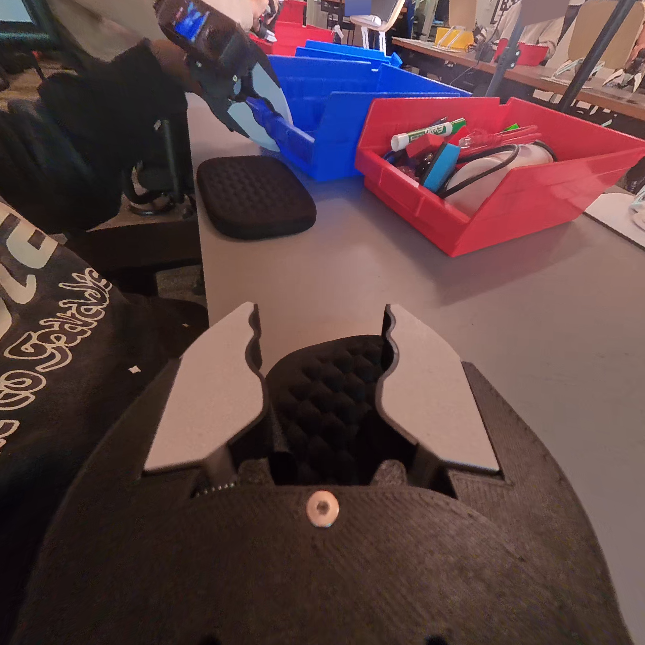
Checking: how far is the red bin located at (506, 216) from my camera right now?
Roughly 0.286 metres.

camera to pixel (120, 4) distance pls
Roughly 0.559 metres.

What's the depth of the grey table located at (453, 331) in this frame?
Roughly 0.242 metres.

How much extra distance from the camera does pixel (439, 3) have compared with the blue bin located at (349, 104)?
Roughly 4.019 metres.

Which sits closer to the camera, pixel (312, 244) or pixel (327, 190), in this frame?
Pixel (312, 244).

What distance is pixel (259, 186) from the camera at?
Roughly 0.335 metres.

